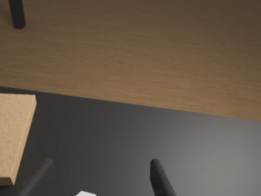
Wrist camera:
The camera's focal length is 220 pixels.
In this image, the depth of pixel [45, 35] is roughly 188.4cm.
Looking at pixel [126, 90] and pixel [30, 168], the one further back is pixel [126, 90].
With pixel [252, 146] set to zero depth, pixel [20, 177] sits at -11.3cm.
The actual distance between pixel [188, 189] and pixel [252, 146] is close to 16.6cm.
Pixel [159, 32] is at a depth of 230.4cm.
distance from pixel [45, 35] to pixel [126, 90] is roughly 91.9cm
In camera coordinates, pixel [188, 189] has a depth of 32.1cm.
